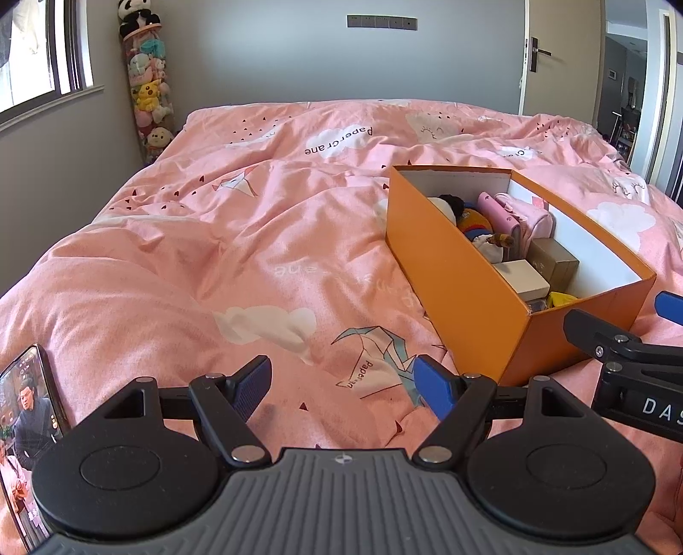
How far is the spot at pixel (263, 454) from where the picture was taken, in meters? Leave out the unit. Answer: 0.061
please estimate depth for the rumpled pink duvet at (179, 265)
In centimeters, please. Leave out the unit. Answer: 33.1
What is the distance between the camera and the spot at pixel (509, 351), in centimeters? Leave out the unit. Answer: 19.4
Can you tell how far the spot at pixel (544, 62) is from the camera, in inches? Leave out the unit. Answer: 53.9
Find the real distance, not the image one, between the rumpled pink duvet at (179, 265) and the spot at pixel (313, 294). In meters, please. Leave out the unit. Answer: 0.159
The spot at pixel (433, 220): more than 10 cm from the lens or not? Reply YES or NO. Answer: YES
